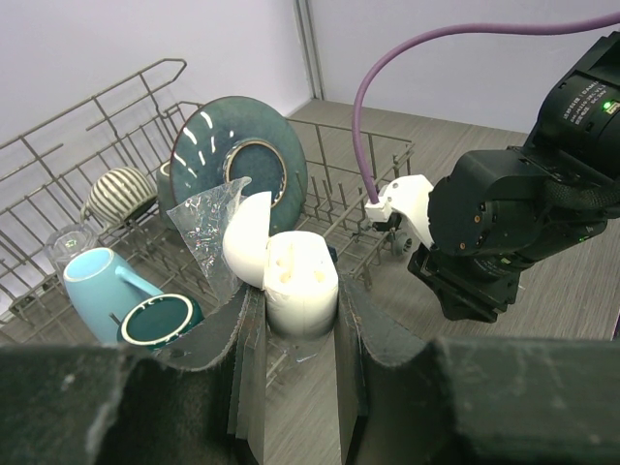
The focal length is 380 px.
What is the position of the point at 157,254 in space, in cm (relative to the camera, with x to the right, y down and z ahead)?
(-25.1, 3.3, 62.0)

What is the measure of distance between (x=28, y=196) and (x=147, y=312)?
35.4 centimetres

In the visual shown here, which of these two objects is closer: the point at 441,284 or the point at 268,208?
the point at 268,208

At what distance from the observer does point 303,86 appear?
3.187 ft

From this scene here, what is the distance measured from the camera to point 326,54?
3.009 ft

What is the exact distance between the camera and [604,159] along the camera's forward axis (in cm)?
23.2

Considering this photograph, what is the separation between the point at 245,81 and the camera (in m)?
0.83

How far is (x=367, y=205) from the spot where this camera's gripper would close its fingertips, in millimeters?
206

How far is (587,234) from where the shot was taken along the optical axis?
260mm

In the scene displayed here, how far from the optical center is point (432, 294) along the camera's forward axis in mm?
474

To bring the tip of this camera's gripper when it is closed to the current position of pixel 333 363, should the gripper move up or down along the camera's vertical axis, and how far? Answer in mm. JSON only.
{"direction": "down", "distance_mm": 129}

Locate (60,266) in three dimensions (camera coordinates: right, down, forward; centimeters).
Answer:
(-32.1, 4.2, 48.3)

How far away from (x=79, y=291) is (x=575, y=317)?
21.69 inches

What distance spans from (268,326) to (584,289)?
464mm

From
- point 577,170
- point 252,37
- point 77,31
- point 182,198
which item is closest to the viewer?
point 577,170

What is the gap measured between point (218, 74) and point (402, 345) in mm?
802

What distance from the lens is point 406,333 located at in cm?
8.5

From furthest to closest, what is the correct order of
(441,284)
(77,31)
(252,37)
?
(252,37)
(77,31)
(441,284)

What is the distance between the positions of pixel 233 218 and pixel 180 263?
0.49 metres

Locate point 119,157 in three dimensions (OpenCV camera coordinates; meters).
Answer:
(-0.336, -0.135, 0.663)

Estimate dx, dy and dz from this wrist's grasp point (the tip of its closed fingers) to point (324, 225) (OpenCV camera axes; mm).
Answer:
(24, -33, 456)

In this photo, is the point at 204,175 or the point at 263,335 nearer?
the point at 263,335

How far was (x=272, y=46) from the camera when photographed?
33.55 inches

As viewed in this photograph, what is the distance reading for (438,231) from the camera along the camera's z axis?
27.2 cm

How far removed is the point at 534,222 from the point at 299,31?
822 millimetres

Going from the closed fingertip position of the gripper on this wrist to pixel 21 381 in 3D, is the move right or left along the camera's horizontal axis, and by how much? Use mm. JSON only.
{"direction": "left", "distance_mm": 21}
